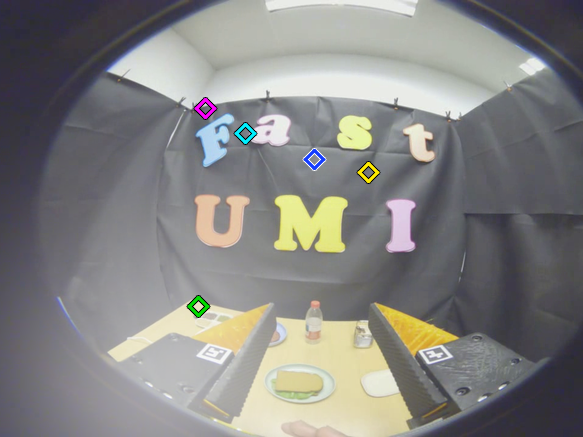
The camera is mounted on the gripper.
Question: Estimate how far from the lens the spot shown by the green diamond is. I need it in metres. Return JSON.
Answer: {"result_m": 0.850}

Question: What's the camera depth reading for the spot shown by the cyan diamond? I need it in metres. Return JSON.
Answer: {"result_m": 1.011}

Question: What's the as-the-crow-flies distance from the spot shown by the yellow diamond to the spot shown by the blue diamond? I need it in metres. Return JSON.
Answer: {"result_m": 0.290}

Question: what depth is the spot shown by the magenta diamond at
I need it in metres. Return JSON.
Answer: {"result_m": 1.048}

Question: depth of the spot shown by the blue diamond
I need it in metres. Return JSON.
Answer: {"result_m": 0.967}

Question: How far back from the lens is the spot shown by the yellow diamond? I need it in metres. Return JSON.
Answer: {"result_m": 0.936}

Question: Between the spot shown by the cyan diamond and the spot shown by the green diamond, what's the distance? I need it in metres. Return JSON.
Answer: {"result_m": 1.117}

